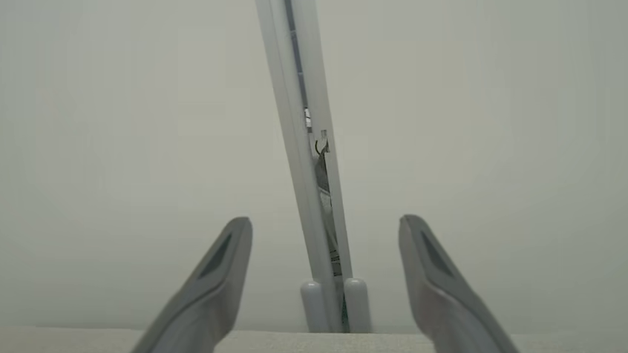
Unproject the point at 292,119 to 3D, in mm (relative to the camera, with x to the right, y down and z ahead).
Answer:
(-33, -84, 548)

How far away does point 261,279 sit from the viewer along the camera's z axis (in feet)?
2.067

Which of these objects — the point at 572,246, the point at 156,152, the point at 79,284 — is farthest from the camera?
the point at 79,284

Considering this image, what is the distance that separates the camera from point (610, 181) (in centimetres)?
47.2

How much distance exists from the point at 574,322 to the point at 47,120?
0.920 meters

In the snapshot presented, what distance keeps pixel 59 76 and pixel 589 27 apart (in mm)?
760

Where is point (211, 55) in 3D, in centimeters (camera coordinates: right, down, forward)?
(-15.1, -17.6, 54.3)

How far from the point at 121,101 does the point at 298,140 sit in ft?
0.955

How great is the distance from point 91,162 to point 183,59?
0.251 metres

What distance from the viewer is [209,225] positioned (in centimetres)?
61.9

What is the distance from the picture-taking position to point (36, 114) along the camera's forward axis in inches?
24.48

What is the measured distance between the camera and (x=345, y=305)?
61.8 centimetres

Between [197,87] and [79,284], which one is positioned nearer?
[197,87]

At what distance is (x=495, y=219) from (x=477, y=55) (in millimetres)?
230

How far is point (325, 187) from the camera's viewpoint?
0.575 meters

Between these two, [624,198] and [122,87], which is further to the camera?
[122,87]

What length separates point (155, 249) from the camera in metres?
0.653

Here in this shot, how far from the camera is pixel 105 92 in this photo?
1.932ft

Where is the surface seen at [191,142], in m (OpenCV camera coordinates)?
(-0.196, -0.054, 0.585)

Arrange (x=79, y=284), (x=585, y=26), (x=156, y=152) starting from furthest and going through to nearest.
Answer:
(x=79, y=284)
(x=156, y=152)
(x=585, y=26)

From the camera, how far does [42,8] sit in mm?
568

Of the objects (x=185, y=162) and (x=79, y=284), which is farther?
(x=79, y=284)

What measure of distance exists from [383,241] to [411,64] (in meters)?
0.266
